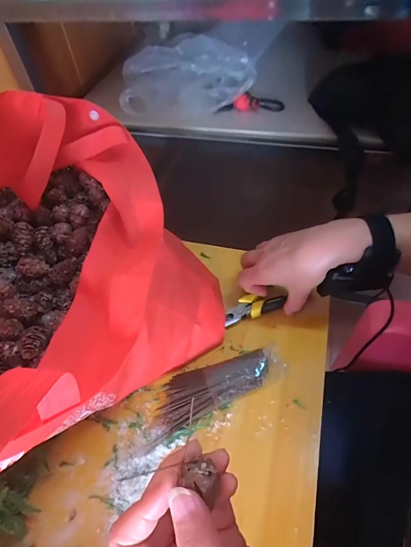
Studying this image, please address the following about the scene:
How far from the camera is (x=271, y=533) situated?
0.30 meters

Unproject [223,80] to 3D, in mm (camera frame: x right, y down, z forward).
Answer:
(33, -344, 618)

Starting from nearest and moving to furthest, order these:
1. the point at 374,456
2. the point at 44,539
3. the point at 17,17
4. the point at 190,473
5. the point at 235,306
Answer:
1. the point at 190,473
2. the point at 44,539
3. the point at 374,456
4. the point at 235,306
5. the point at 17,17

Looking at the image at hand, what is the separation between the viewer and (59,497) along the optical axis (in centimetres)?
32.4

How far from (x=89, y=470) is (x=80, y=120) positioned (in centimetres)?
39.9

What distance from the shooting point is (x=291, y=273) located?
0.38m

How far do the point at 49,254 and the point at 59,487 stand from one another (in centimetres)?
24.8

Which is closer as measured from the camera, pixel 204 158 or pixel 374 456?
pixel 374 456

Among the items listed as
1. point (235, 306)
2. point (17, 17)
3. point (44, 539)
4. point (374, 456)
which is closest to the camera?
point (44, 539)

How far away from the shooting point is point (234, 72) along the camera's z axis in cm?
60.8

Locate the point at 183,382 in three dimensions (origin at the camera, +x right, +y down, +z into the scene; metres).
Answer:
(-0.023, 0.115, 0.367)

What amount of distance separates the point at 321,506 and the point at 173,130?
59.9cm

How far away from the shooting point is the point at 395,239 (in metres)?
0.34

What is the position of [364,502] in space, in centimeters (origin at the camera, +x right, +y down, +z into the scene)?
(15.3, 22.0, 33.4)

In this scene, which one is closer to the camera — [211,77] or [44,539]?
[44,539]

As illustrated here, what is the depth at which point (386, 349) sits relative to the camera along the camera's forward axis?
1.395ft

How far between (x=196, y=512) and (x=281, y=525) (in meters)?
0.19

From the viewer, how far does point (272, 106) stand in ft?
2.14

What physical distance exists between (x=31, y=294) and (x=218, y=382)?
0.23 meters

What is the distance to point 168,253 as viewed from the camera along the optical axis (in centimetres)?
36.7

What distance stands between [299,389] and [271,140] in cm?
42.4

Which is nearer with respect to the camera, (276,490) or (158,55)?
(276,490)

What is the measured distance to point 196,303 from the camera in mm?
379
